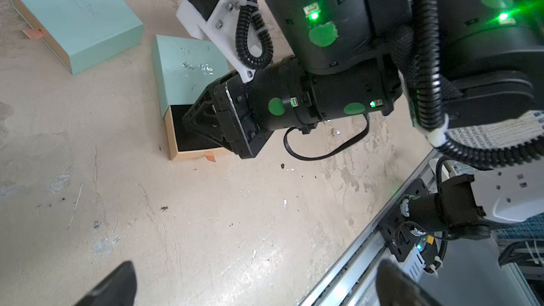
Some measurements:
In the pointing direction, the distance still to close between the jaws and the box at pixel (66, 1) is 8.3 inches.
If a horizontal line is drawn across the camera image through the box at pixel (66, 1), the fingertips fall below it.
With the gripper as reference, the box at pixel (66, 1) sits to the left.
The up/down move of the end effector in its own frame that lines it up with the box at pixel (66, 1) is 3.4 inches up.
